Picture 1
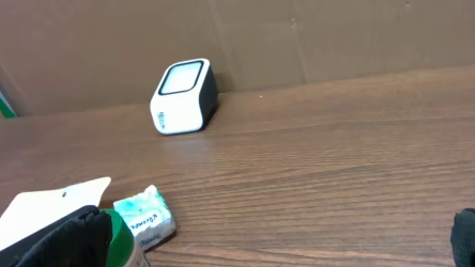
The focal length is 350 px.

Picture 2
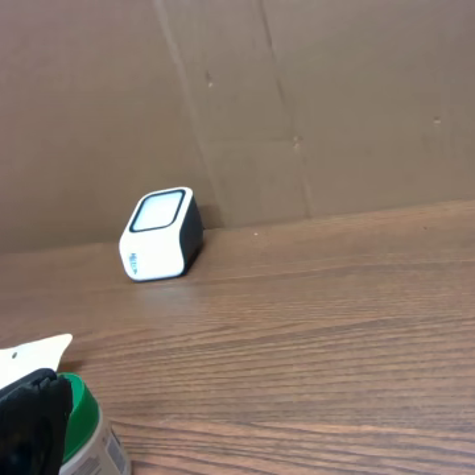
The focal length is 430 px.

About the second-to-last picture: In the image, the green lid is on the left.
